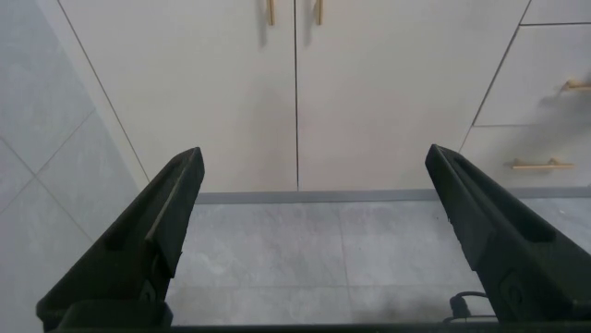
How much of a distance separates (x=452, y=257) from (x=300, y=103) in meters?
0.619

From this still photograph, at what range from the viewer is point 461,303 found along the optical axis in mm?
704

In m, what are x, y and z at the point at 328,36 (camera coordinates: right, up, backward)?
(0.061, 0.254, -0.577)

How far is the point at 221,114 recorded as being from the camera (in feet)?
2.287

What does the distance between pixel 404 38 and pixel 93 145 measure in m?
0.702

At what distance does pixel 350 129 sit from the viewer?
0.738 m

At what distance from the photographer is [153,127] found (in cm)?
71.6

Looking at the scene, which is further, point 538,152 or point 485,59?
point 538,152

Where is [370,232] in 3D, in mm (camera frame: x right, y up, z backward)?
(229, -198, -920)

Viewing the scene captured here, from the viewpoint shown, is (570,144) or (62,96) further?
(570,144)

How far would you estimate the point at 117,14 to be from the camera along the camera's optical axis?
21.20 inches

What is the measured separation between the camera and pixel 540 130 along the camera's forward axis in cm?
76.0

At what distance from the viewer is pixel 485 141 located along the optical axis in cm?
77.7

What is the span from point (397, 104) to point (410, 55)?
11.7 cm

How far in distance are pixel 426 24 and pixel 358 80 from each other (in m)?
0.160

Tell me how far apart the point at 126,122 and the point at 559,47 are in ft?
3.146

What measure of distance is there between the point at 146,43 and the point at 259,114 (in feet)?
0.876

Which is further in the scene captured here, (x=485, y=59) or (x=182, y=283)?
(x=182, y=283)

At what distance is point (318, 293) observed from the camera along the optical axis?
0.790 metres

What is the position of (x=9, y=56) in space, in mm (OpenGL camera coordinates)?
(-457, 176, -466)

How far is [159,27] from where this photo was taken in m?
0.557
